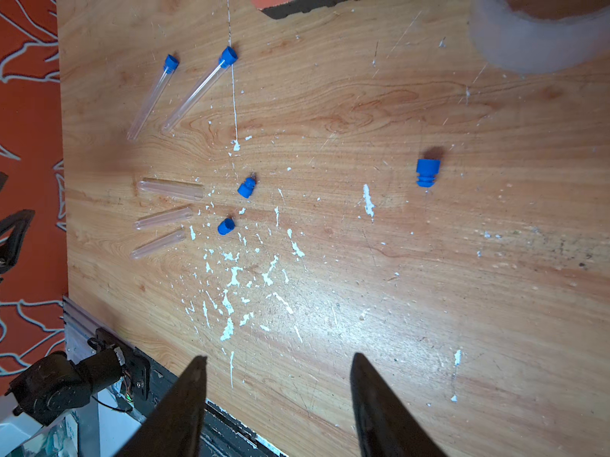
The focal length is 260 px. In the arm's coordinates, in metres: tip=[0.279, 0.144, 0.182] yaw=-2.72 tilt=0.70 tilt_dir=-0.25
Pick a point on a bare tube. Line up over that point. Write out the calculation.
Bare tube: pixel (177, 237)
Spot straight below the gripper: (382, 273)
Gap right in the image ≈ -0.303 m
Gap up in the image ≈ 0.014 m
Image right, in the arm's axes = (cos(yaw), sin(yaw)) = (cos(-2.72), sin(-2.72)) = (-0.912, -0.409)
Image up, in the arm's axes = (-sin(yaw), cos(yaw)) = (0.409, -0.912)
Move = gap right × image right + gap up × image up = -0.303 × (-0.912, -0.409) + 0.014 × (0.409, -0.912) = (0.282, 0.111) m
New position = tip + move = (0.279, 0.144) + (0.282, 0.111) = (0.561, 0.255) m
Length of the move = √(0.282² + 0.111²) = 0.303 m
Lined up already (within 0.02 m)? 0.303 ≥ 0.02, so no
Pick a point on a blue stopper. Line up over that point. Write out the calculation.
Blue stopper: pixel (429, 167)
Spot straight below the gripper: (382, 273)
Gap right in the image ≈ 0.036 m
Gap up in the image ≈ 0.087 m
Image right, in the arm's axes = (cos(yaw), sin(yaw)) = (cos(-2.72), sin(-2.72)) = (-0.912, -0.409)
Image up, in the arm's axes = (-sin(yaw), cos(yaw)) = (0.409, -0.912)
Move = gap right × image right + gap up × image up = 0.036 × (-0.912, -0.409) + 0.087 × (0.409, -0.912) = (0.003, -0.094) m
New position = tip + move = (0.279, 0.144) + (0.003, -0.094) = (0.282, 0.050) m
Length of the move = √(0.003² + (-0.094)²) = 0.094 m
Lined up already (within 0.02 m)? 0.094 ≥ 0.02, so no
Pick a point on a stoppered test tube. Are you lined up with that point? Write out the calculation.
Stoppered test tube: pixel (228, 58)
Spot straight below the gripper: (382, 273)
Gap right in the image ≈ -0.176 m
Gap up in the image ≈ 0.224 m
Image right, in the arm's axes = (cos(yaw), sin(yaw)) = (cos(-2.72), sin(-2.72)) = (-0.912, -0.409)
Image up, in the arm's axes = (-sin(yaw), cos(yaw)) = (0.409, -0.912)
Move = gap right × image right + gap up × image up = -0.176 × (-0.912, -0.409) + 0.224 × (0.409, -0.912) = (0.252, -0.132) m
New position = tip + move = (0.279, 0.144) + (0.252, -0.132) = (0.531, 0.012) m
Length of the move = √(0.252² + (-0.132)²) = 0.284 m
Lined up (within 0.02 m)? 0.284 ≥ 0.02, so no
